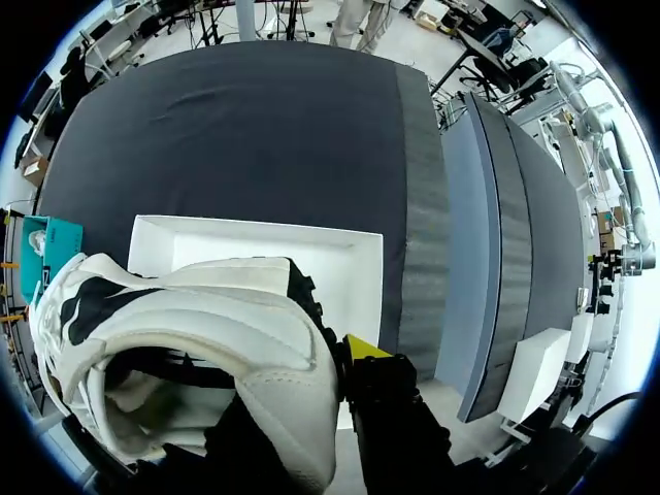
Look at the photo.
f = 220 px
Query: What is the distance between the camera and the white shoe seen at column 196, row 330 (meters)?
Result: About 0.068 m from the camera.
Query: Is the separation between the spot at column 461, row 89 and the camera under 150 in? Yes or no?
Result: Yes.
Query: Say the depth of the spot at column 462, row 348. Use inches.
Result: The spot at column 462, row 348 sits about 23.8 in away.
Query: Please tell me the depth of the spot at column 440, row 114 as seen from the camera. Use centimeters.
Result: Looks like 141.6 cm.
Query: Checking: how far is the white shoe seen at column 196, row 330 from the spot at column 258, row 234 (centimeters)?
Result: Straight line: 30.2 cm.
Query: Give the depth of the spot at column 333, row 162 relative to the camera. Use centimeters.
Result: It's roughly 43.7 cm from the lens.
